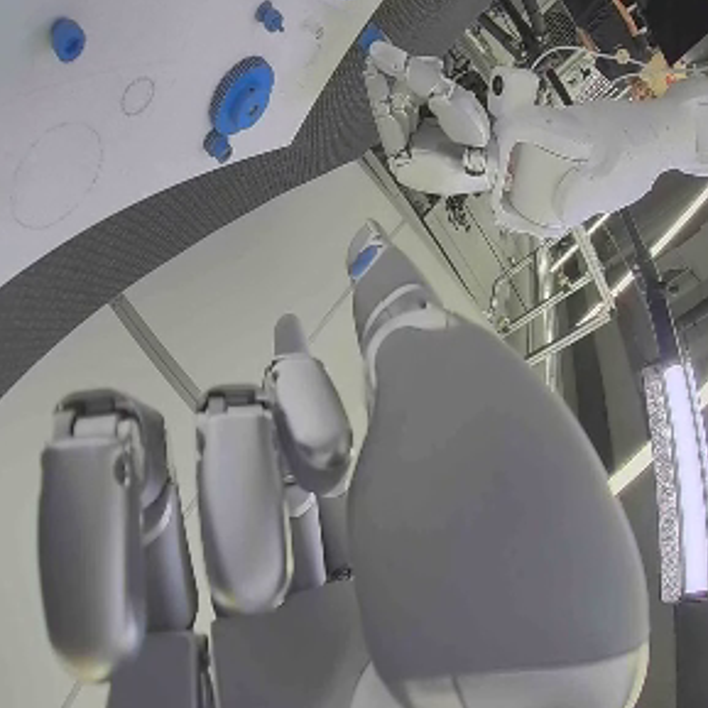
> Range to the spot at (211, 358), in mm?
1046 mm.
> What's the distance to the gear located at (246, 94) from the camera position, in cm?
24 cm.
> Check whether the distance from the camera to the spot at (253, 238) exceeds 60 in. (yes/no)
No.
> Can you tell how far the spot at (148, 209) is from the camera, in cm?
27 cm.
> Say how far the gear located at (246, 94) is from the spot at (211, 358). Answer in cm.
91 cm.
